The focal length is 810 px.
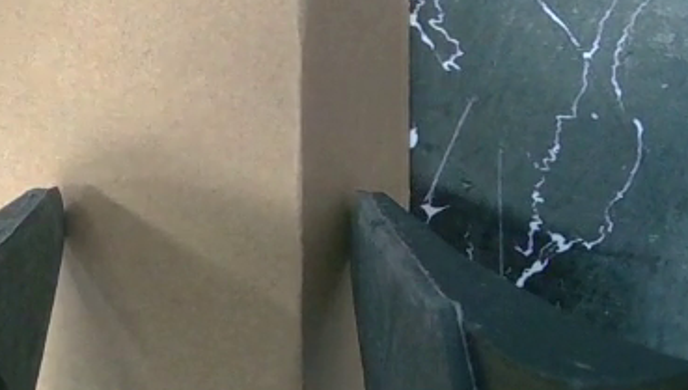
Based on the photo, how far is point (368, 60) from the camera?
158mm

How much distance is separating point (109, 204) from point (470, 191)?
0.266 ft

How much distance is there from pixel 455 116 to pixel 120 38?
0.079m

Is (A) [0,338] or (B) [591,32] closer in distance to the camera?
(A) [0,338]

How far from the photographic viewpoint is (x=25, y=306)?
0.394ft

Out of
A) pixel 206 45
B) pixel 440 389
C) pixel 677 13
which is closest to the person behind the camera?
pixel 440 389

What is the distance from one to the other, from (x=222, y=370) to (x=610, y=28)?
0.103 metres

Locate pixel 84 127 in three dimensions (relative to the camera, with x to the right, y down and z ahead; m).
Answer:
(-0.048, -0.012, 0.143)

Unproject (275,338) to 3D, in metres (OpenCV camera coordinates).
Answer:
(-0.012, 0.023, 0.133)

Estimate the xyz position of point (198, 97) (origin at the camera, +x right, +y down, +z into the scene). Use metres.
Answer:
(-0.025, -0.017, 0.135)

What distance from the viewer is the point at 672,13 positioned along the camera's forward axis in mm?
166

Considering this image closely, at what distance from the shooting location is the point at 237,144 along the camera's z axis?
13.3 cm

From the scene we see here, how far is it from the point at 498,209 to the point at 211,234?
0.237ft

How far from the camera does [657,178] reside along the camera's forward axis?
0.170 meters

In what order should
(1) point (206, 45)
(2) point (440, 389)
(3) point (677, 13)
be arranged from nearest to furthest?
(2) point (440, 389), (1) point (206, 45), (3) point (677, 13)

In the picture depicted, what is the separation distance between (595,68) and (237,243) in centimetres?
8.6

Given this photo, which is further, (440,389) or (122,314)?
(122,314)

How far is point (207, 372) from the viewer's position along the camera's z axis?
0.138 metres

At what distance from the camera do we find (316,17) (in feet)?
0.436

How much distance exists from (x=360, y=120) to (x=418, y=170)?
0.121ft

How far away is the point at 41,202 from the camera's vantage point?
0.132 m

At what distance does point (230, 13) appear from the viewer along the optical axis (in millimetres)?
132
